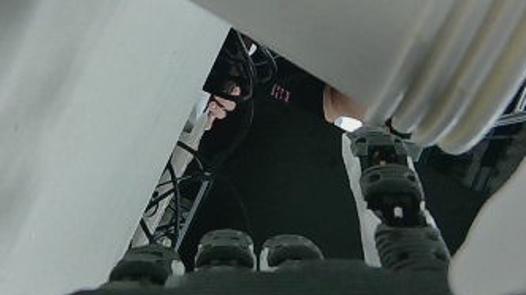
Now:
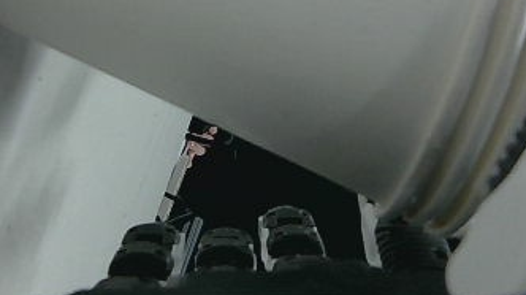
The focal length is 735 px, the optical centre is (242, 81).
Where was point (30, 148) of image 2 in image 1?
[43, 49]
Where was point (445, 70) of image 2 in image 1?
out of view
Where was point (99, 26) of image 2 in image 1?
out of view
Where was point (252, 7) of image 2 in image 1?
out of view
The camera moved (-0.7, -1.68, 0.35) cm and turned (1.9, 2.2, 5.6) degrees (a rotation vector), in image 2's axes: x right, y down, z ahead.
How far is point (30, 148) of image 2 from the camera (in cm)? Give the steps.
In image 1: (43, 49)
Lens distortion: small
Corrected for the turn = (43, 49) rotated by (-1.9, -2.2, -5.6) degrees = (12, 94)
Shift in y = 94 − 148 = -54 px
Pixels from centre = 94 − 81 = 13 px
Depth = (focal length × move down − pixels from centre × move ahead) ÷ shift = (735 × (-1.68) − 13 × 0.35) ÷ (-54) = (-1234.8 − 4.55) ÷ (-54) = -1239.35 ÷ (-54) = 23.0 cm
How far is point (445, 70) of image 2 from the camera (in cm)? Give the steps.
In image 1: out of view, so can't triangulate
Estimated depth ≈ 12.3 cm
